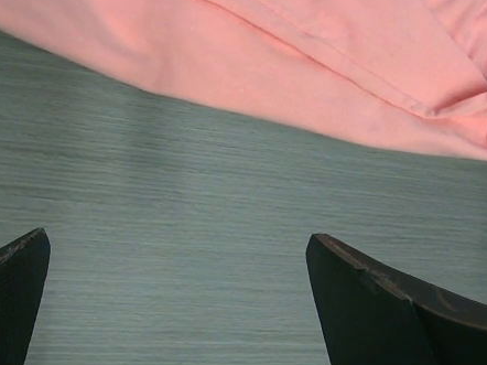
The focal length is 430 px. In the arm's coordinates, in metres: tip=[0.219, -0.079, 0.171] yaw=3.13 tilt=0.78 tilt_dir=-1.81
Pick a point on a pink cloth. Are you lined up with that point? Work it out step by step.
Pink cloth: pixel (382, 34)
Where the gripper would land if lowered straight down: (134, 188)
Offset right in the image ≈ 0.188 m
Offset up in the image ≈ 0.113 m
Image right, in the arm's axes = (cos(yaw), sin(yaw)) = (cos(3.13), sin(3.13)) = (-1.000, 0.012)
Image up, in the arm's axes = (-sin(yaw), cos(yaw)) = (-0.012, -1.000)
Move = offset right × image right + offset up × image up = 0.188 × (-1.000, 0.012) + 0.113 × (-0.012, -1.000) = (-0.189, -0.111) m
New position = tip + move = (0.219, -0.079) + (-0.189, -0.111) = (0.030, -0.190) m
Length of the move = √((-0.189)² + (-0.111)²) = 0.219 m
Lined up (within 0.02 m)? 0.219 ≥ 0.02, so no
